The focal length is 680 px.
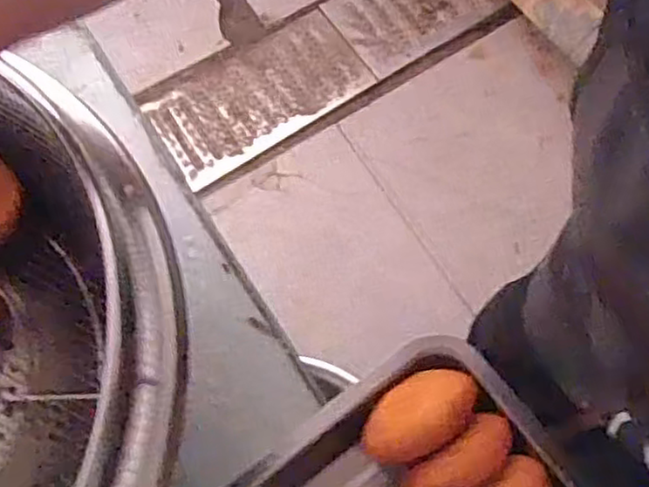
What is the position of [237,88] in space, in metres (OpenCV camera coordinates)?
(-0.185, -0.330, 1.461)

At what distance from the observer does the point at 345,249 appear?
53.70 inches

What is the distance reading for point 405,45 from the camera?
4.858ft

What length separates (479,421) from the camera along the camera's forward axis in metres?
0.46

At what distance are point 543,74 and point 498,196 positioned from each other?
0.988 feet

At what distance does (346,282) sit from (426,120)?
0.39 meters

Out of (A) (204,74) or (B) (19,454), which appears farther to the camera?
(A) (204,74)

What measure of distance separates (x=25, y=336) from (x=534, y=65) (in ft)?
4.12

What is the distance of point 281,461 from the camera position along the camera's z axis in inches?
18.49

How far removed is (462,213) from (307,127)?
36.8 cm

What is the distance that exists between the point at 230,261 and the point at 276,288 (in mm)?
762

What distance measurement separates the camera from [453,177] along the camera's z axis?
1399 mm

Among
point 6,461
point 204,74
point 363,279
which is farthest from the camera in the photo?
point 204,74

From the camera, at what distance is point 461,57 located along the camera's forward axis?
1.47 m

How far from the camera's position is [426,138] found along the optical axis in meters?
1.43

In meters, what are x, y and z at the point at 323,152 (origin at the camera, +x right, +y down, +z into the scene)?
(-0.003, -0.189, 1.420)

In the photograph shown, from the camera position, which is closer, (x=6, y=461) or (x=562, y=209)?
(x=6, y=461)

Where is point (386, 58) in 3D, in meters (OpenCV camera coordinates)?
(0.134, -0.398, 1.476)

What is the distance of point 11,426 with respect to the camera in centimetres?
47.5

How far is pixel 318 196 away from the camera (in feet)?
4.57

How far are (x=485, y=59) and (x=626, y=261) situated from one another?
1.31 meters

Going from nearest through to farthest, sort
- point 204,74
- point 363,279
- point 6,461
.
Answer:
point 6,461 < point 363,279 < point 204,74

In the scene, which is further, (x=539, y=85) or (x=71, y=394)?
(x=539, y=85)
